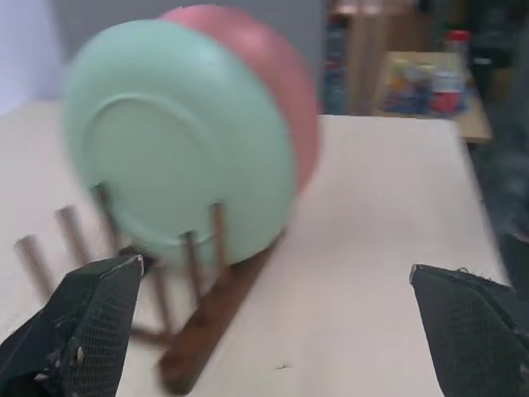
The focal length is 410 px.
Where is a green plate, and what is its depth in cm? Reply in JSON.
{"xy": [171, 122], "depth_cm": 26.1}
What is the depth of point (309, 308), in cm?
32.2
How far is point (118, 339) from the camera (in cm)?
8.7
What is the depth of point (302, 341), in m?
0.30
